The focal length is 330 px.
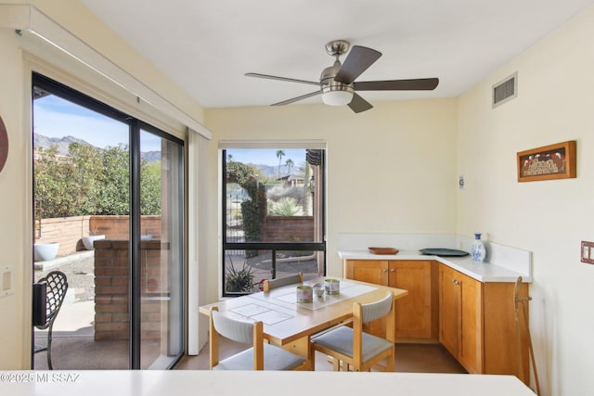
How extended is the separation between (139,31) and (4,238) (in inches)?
53.9

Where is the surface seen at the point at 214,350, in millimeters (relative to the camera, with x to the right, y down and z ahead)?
(-469, 870, 1859)

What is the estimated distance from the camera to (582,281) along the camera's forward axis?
186 cm

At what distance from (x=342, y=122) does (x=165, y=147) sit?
184cm

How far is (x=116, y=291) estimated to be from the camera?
7.23 ft

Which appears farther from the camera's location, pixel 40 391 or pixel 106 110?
pixel 106 110

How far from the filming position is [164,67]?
2.51m

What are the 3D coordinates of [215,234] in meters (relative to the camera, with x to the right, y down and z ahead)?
(-0.92, 0.41, 3.67)

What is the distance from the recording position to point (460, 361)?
2666mm

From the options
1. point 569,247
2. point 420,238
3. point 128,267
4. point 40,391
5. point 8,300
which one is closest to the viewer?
point 40,391

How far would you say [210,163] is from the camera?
3650mm

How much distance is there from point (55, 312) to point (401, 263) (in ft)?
8.74

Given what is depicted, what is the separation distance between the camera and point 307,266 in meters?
3.77

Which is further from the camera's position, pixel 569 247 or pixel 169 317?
pixel 169 317

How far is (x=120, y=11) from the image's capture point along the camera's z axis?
176 cm

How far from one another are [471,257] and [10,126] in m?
3.33

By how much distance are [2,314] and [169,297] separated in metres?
1.70

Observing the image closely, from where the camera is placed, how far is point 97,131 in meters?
2.02

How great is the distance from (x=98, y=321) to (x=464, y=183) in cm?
333

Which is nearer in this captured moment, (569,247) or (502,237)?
(569,247)

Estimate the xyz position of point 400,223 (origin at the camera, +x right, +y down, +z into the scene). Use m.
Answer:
(1.12, 0.27, 3.52)

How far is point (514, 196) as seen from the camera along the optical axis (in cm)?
248

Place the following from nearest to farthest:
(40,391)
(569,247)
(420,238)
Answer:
(40,391), (569,247), (420,238)
